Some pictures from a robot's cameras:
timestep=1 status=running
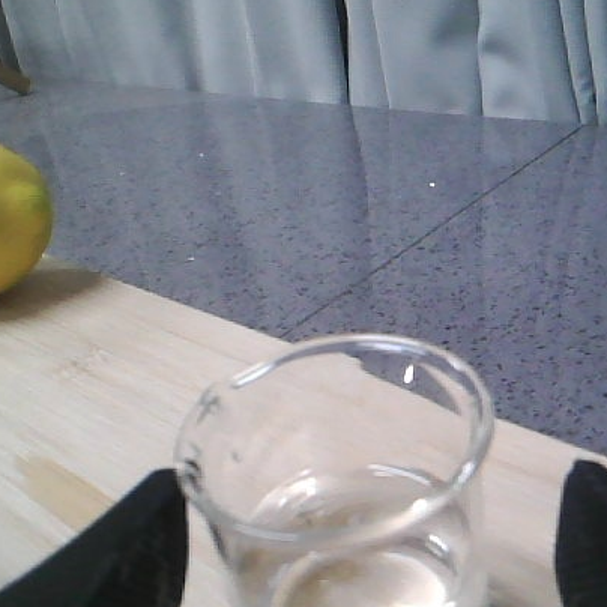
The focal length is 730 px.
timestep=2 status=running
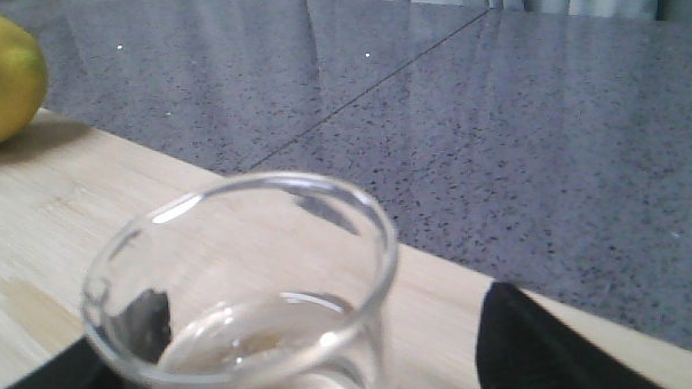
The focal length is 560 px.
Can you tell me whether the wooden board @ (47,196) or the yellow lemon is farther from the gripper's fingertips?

the yellow lemon

